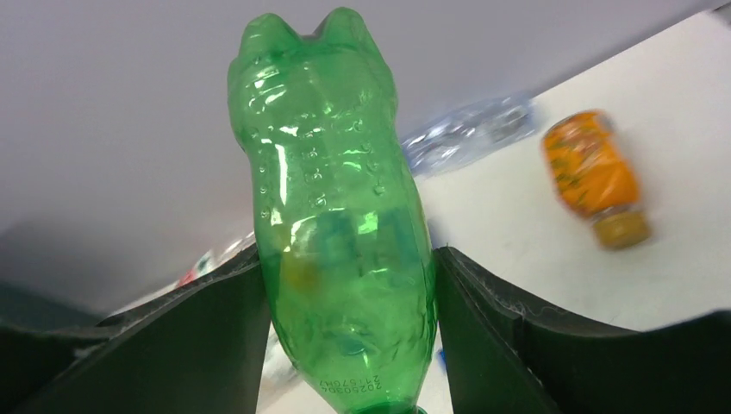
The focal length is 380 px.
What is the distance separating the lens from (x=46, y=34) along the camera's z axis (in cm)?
31.9

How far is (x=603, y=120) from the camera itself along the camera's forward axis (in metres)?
0.330

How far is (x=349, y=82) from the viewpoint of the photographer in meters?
0.109

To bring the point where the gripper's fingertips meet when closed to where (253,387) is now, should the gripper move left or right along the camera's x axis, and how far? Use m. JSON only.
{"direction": "left", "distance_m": 0.030}

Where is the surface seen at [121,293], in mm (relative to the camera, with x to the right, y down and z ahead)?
(-447, 162, 687)

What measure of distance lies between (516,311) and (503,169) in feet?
1.213

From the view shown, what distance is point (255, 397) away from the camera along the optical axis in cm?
11.6

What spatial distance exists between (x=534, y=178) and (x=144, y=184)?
469 mm

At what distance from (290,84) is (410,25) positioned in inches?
11.75

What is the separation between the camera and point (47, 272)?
59.6 cm

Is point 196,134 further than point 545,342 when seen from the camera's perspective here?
Yes

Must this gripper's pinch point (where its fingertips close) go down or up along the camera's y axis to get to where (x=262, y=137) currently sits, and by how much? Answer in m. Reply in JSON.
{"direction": "up", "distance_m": 0.038}

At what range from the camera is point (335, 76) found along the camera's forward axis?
10.8 centimetres

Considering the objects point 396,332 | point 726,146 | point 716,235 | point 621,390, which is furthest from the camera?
point 726,146

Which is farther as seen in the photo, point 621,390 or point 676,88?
point 676,88

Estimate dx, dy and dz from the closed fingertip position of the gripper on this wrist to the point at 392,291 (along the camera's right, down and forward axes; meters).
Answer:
(0.012, 0.007, -0.041)

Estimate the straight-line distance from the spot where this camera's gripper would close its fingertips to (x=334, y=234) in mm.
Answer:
45

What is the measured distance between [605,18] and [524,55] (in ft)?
0.278

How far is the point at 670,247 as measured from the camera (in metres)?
0.302

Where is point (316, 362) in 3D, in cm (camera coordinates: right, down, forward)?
(-1.4, 4.7, 11.2)

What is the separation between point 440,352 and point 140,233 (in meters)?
0.461

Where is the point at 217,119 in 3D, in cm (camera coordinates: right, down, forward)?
(-16.1, -9.6, 41.4)

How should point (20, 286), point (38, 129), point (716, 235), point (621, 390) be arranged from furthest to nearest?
point (20, 286), point (38, 129), point (716, 235), point (621, 390)

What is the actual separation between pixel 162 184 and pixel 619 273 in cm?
51.1

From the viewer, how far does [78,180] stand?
0.454 metres

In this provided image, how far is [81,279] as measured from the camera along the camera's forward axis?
0.627m

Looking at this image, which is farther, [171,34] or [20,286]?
[20,286]
